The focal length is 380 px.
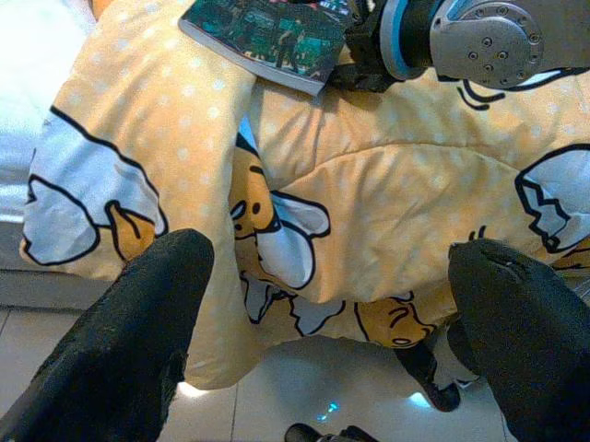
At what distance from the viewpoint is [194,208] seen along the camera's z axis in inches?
12.52

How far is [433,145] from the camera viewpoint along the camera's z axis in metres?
0.343

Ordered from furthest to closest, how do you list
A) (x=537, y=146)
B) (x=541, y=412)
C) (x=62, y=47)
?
(x=62, y=47)
(x=537, y=146)
(x=541, y=412)

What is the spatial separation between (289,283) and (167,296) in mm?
327

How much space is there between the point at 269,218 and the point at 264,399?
55.2 centimetres

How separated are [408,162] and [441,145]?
0.109 ft

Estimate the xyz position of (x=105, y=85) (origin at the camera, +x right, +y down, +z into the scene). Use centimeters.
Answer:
(-17.5, -12.4, 33.9)

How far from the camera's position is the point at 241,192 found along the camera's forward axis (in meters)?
0.339

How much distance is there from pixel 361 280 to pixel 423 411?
50.6cm

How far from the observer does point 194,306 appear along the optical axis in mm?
89

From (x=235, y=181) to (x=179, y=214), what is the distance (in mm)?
56

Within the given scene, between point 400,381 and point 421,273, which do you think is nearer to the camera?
point 421,273

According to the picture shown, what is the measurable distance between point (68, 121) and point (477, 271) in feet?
1.246

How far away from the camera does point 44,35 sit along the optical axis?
400 mm

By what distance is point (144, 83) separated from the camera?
328 millimetres

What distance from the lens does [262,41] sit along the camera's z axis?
337 mm

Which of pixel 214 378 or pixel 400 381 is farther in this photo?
pixel 400 381

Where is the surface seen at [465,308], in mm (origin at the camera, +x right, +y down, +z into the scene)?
(41, 21, 92)

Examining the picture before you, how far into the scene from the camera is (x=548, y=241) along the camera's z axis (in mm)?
379

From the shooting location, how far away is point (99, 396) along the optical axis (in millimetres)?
56

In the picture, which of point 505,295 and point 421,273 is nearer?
point 505,295

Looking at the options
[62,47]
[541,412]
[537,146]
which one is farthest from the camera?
[62,47]

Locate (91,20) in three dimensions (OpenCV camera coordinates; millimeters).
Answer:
(-224, -218, 406)
